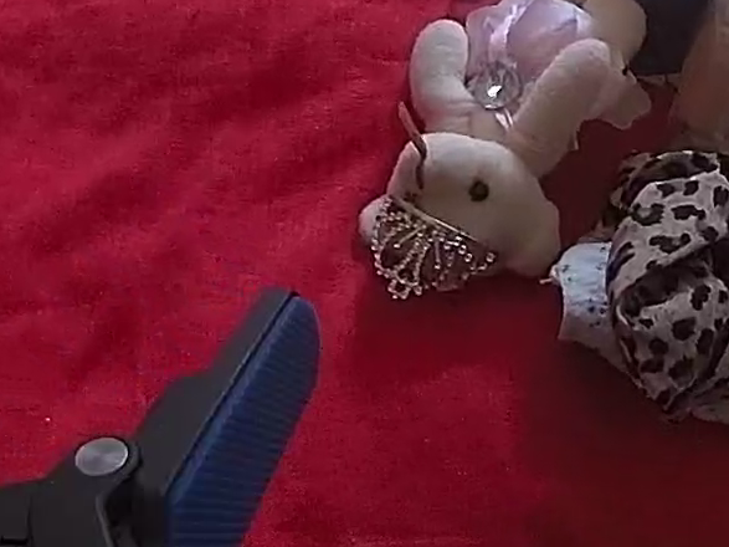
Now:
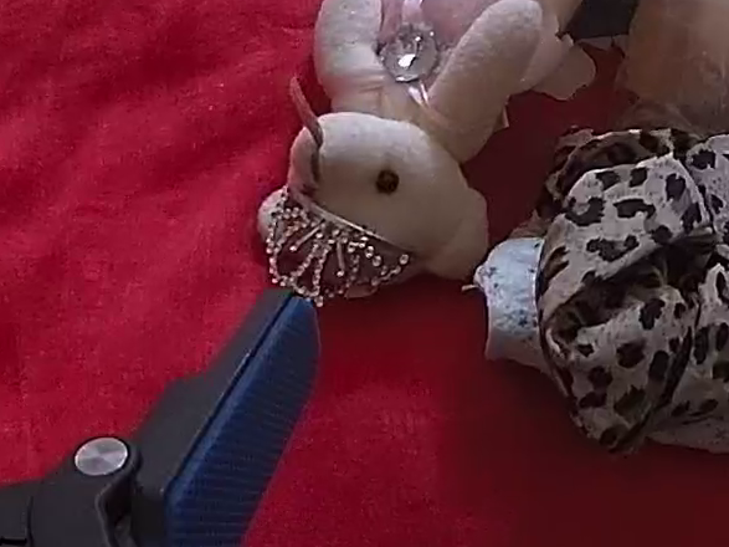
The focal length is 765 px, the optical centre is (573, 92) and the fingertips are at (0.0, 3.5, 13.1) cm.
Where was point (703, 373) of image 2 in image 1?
out of view
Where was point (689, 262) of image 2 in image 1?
out of view
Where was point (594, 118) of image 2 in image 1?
[651, 143]
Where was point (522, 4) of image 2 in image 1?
[593, 45]
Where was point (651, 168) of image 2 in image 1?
[701, 181]
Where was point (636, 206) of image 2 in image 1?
[688, 211]
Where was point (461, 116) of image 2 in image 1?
[541, 138]
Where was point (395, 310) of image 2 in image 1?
[480, 299]
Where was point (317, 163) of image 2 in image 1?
[421, 173]
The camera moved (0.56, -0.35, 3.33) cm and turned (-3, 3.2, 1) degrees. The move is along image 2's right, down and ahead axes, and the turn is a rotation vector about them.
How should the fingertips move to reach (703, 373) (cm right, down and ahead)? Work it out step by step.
Same point in image 1: out of view, so can't triangulate
Depth: about 13.9 cm
Right of the camera: about 2.5 cm
Down from the camera: about 5.4 cm
Offset = (right, down, depth) - fingertips = (2.5, 5.4, 13.9) - (0.0, 3.5, 13.1) = (2.5, 1.9, 0.8) cm
Would closing now pinch that exact spot? no
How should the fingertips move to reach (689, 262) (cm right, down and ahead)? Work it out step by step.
Same point in image 1: out of view, so can't triangulate
Depth: about 15.4 cm
Right of the camera = (x - centre x) * depth / focal length = (689 - 573) * 15.4 / 765 = 2.3 cm
Down from the camera = (y - centre y) * depth / focal length = (262 - 92) * 15.4 / 765 = 3.4 cm
Offset = (right, down, depth) - fingertips = (2.3, 3.4, 15.4) - (0.0, 3.5, 13.1) = (2.3, -0.1, 2.3) cm
Would closing now pinch that exact spot? no
